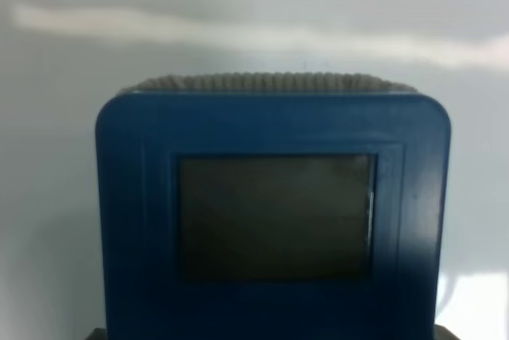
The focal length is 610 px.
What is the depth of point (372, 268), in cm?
10.4
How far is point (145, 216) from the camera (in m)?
0.101
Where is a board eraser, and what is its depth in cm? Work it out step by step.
Pixel: (273, 282)
Endpoints: (105, 278), (436, 278)
Apparent size = 436 − 105 = 331 px
Real size ≈ 5.7 cm
Depth = focal length × real size ÷ apparent size = 610 × 5.7 ÷ 331 = 10.5 cm
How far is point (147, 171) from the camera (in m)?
0.099
